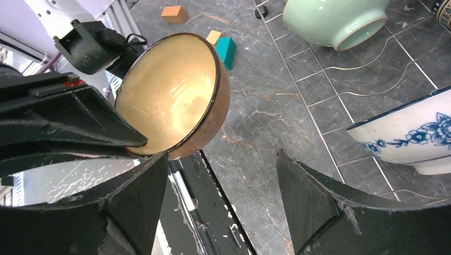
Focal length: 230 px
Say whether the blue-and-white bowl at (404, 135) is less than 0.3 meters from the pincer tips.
yes
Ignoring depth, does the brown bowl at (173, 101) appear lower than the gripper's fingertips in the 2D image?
no
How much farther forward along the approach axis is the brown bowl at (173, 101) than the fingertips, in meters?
0.111
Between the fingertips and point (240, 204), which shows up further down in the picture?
point (240, 204)
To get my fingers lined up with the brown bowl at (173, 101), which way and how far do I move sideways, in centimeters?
left: 5.8
